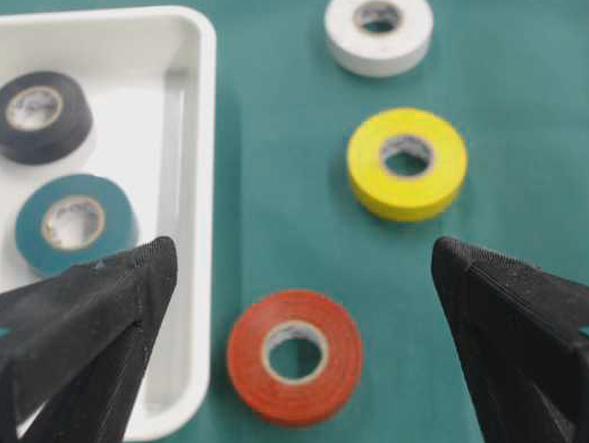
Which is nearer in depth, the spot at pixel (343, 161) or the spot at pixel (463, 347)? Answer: spot at pixel (463, 347)
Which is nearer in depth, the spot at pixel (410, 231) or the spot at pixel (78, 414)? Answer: spot at pixel (78, 414)
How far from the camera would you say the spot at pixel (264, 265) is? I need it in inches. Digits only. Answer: 17.4
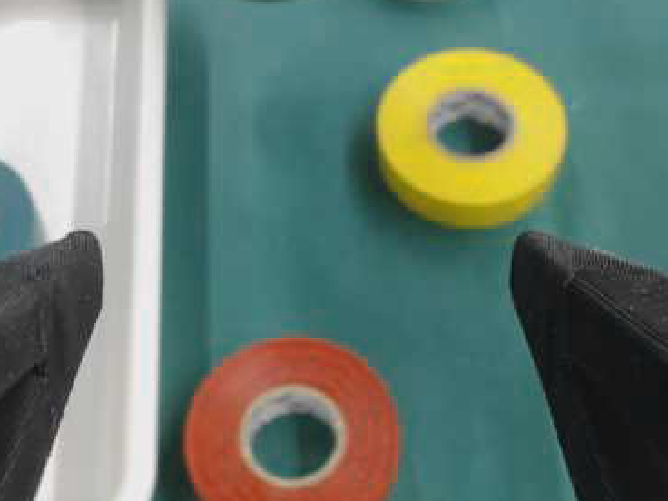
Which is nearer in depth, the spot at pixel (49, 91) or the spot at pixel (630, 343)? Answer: spot at pixel (630, 343)
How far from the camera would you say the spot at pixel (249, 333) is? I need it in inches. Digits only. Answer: 17.4
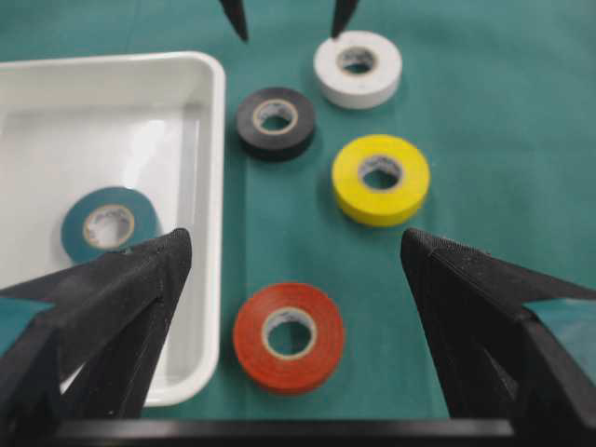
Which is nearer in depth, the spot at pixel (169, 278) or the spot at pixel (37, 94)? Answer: spot at pixel (169, 278)
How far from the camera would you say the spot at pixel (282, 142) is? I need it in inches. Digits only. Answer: 19.1
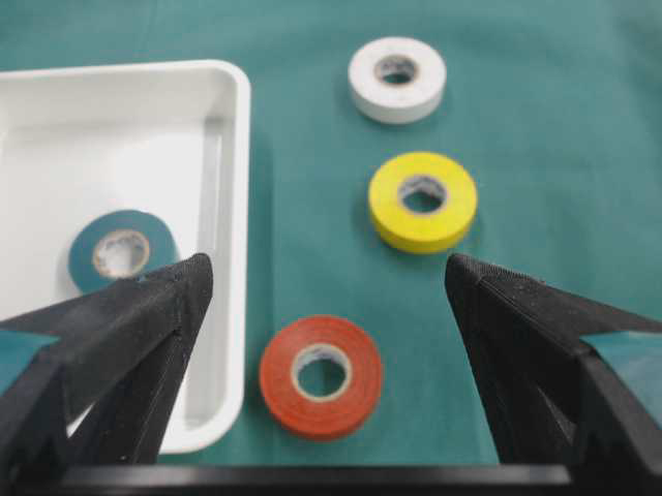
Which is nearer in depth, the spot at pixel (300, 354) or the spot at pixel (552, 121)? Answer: spot at pixel (300, 354)
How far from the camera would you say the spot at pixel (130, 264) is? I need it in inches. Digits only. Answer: 18.0
